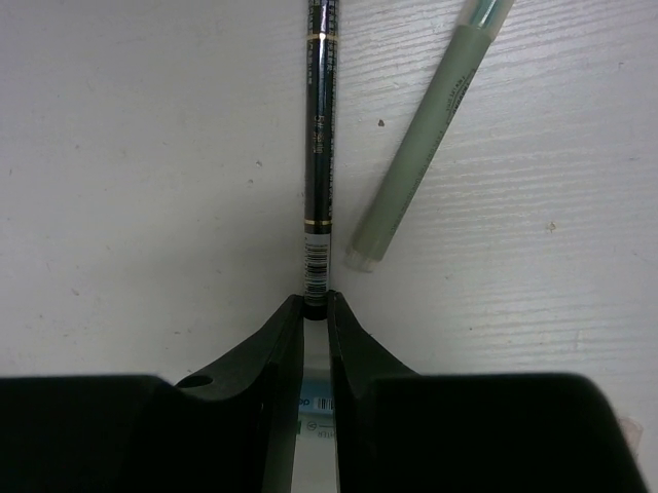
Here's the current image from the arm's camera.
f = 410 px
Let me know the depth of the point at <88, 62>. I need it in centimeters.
14.0 cm

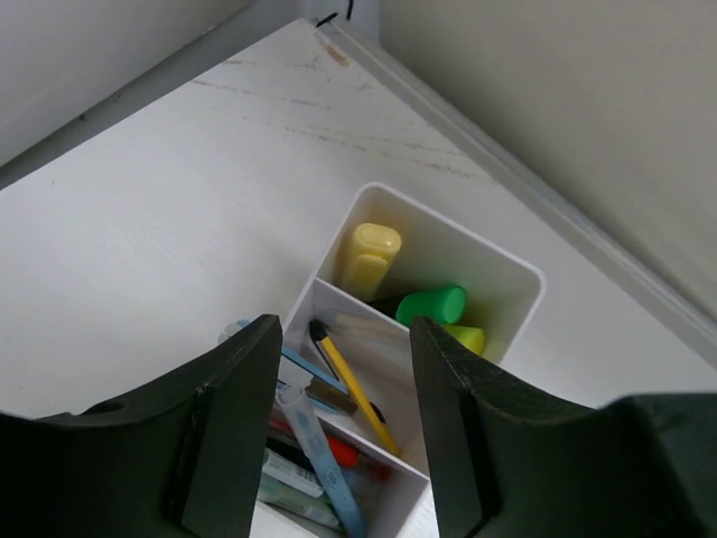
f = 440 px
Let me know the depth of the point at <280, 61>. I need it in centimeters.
39.6 cm

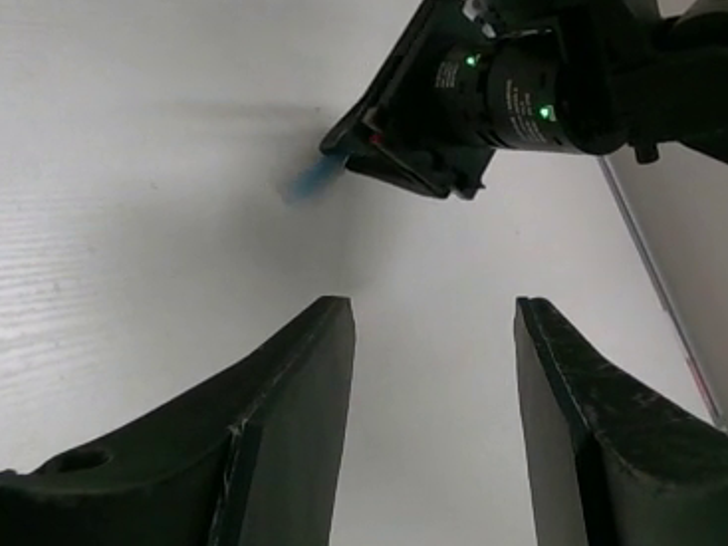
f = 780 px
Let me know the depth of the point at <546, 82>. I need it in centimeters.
32.2 cm

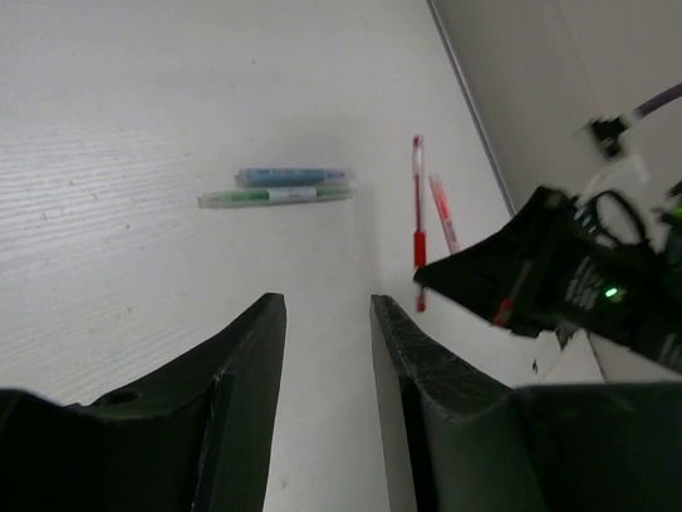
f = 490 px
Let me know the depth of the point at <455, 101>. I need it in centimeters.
62.4 cm

